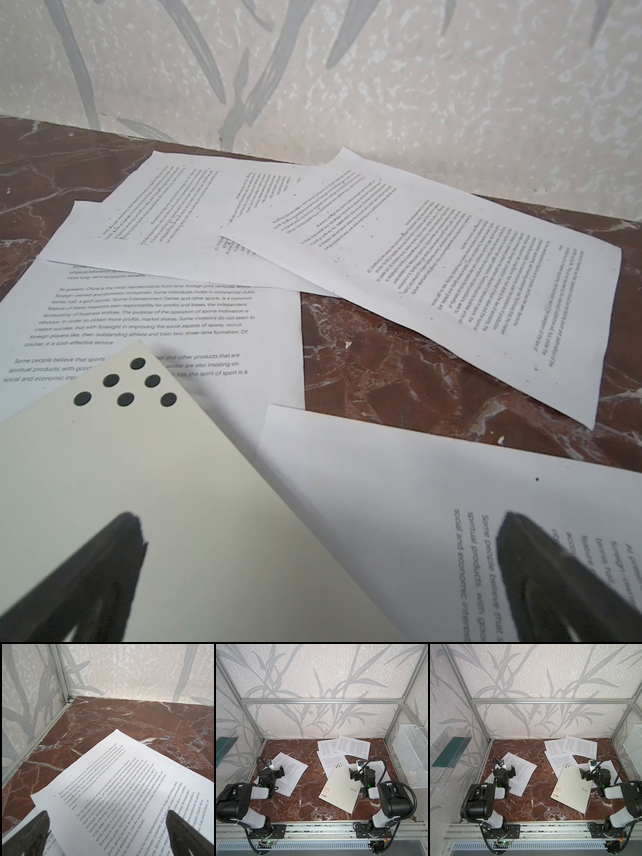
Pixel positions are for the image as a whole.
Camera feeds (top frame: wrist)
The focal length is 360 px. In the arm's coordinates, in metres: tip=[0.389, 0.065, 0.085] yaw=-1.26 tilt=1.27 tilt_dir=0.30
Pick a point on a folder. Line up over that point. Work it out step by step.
Folder: pixel (38, 501)
Going straight down, the gripper lands at: (306, 600)
Error right in the image ≈ -0.123 m
Error up in the image ≈ 0.035 m
Image right, in the arm's axes = (cos(yaw), sin(yaw)) = (cos(-1.26), sin(-1.26)) = (0.306, -0.952)
Image up, in the arm's axes = (-sin(yaw), cos(yaw)) = (0.952, 0.306)
Move = error right × image right + error up × image up = -0.123 × (0.306, -0.952) + 0.035 × (0.952, 0.306) = (-0.004, 0.128) m
Goal = tip + move = (0.389, 0.065) + (-0.004, 0.128) = (0.385, 0.193) m
Length of the move = √((-0.004)² + 0.128²) = 0.128 m
Lined up to begin with (within 0.02 m)? 0.128 ≥ 0.02, so no
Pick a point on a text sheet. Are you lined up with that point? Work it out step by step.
Text sheet: pixel (161, 316)
Going straight down, the gripper lands at: (306, 600)
Error right in the image ≈ -0.102 m
Error up in the image ≈ 0.153 m
Image right, in the arm's axes = (cos(yaw), sin(yaw)) = (cos(-1.26), sin(-1.26)) = (0.306, -0.952)
Image up, in the arm's axes = (-sin(yaw), cos(yaw)) = (0.952, 0.306)
Move = error right × image right + error up × image up = -0.102 × (0.306, -0.952) + 0.153 × (0.952, 0.306) = (0.114, 0.144) m
Goal = tip + move = (0.389, 0.065) + (0.114, 0.144) = (0.503, 0.209) m
Length of the move = √(0.114² + 0.144²) = 0.184 m
Lined up (within 0.02 m)? 0.184 ≥ 0.02, so no
